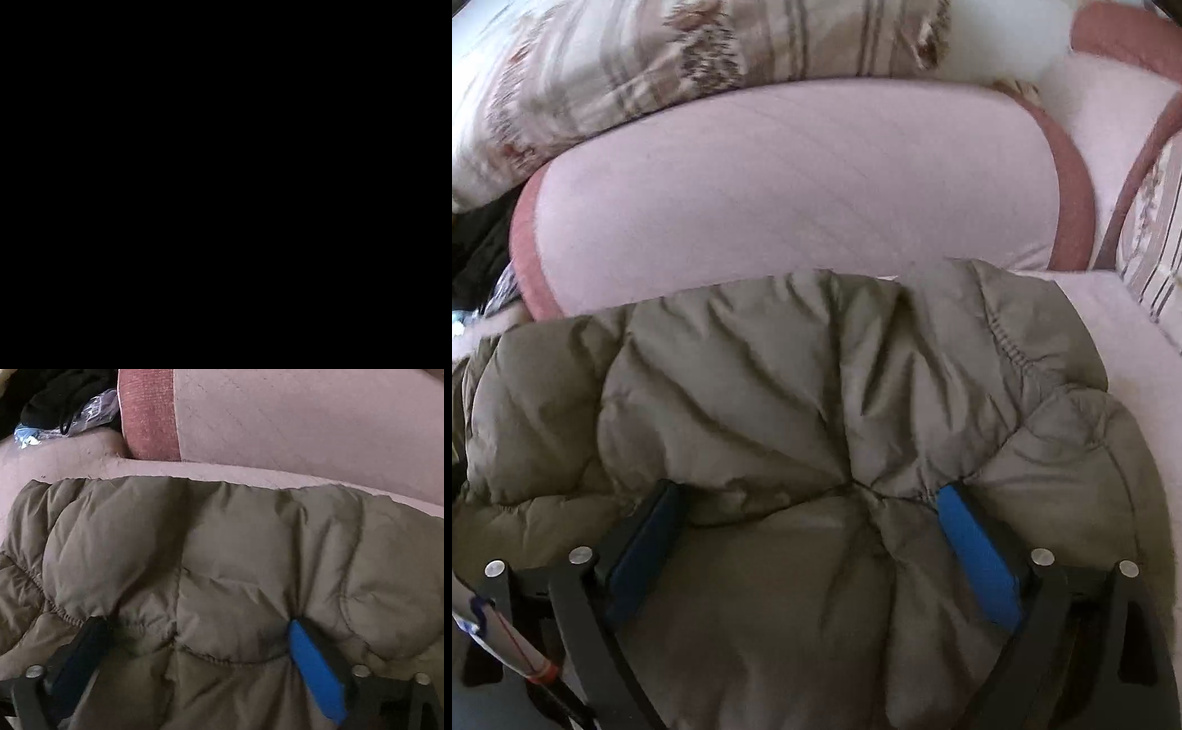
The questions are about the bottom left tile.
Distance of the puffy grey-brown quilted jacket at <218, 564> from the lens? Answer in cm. 11.2
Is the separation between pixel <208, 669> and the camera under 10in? yep
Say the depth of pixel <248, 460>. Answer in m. 0.329
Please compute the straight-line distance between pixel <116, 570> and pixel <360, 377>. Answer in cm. 38.3
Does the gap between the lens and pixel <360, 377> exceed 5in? yep
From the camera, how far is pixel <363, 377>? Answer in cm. 24.3
